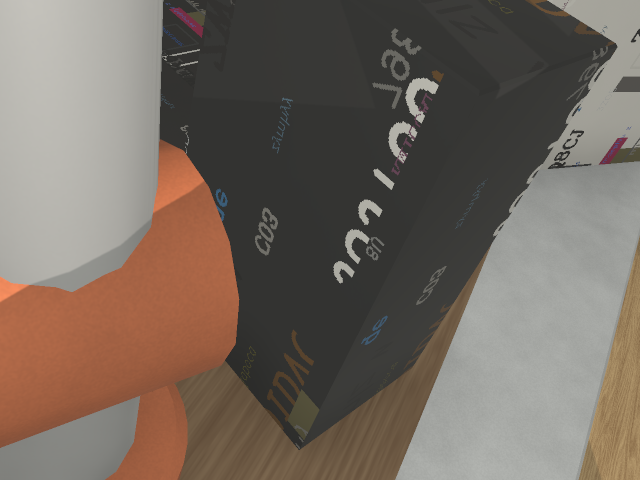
Question: Can you tell how much farther the camera is from the spot at (261, 153) than from the box @ (369, 173)? (in centimeters) A rough figure will do.
Answer: That's about 3 cm.

Question: Need depth of the spot at (543, 173) from the camera. (in centimeters) A rough figure will do.
Answer: Estimated at 43 cm.

Question: the depth at the spot at (27, 368)? (in centimeters) A rough figure will do.
Answer: Maybe 12 cm.

Question: please estimate depth for the spot at (168, 131)
(in centimeters) A rough figure will do.
Answer: Depth: 34 cm.

Question: The spot at (279, 270) — depth? (in centimeters) A rough figure will do.
Answer: That's 21 cm.

